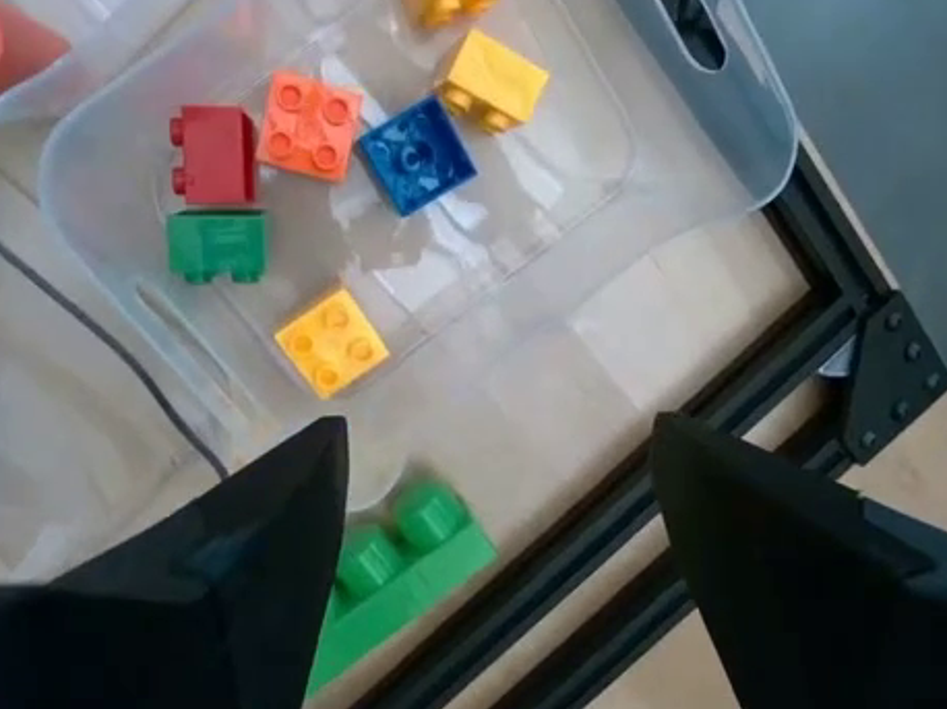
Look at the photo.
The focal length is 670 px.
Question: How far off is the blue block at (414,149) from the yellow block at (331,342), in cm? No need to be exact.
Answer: 8 cm.

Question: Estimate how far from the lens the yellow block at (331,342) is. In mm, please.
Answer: 251 mm.

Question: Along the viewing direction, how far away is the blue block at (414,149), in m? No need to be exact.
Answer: 0.24 m.

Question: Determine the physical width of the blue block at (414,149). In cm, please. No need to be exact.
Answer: 3 cm.

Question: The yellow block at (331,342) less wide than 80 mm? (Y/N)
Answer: Y.

